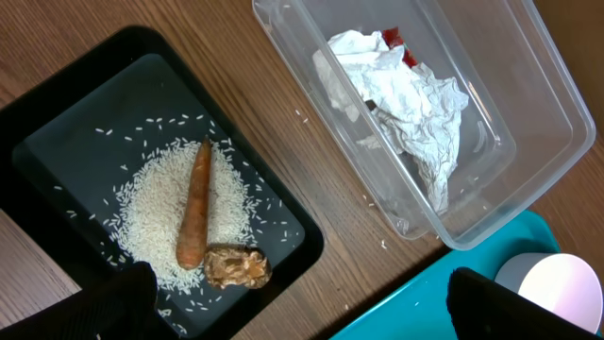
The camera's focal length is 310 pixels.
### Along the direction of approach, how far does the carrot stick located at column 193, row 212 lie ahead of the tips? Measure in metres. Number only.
0.167

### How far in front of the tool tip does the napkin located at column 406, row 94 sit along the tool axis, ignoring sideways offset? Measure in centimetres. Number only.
23.1

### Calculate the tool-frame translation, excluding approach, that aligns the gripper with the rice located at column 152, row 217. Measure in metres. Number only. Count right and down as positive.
(-0.147, 0.100)

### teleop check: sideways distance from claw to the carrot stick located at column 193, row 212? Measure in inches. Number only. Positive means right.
-4.0

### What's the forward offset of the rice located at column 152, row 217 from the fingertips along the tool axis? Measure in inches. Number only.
7.0

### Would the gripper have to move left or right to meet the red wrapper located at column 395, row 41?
right

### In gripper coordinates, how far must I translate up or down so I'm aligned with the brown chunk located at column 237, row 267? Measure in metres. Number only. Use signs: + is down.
0.143

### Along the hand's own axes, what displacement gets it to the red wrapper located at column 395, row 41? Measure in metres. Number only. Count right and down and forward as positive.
(0.097, -0.054, 0.275)

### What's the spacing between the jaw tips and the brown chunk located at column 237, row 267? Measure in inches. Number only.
8.7

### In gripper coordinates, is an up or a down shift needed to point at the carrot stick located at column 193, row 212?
down

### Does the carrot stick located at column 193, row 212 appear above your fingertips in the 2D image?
yes

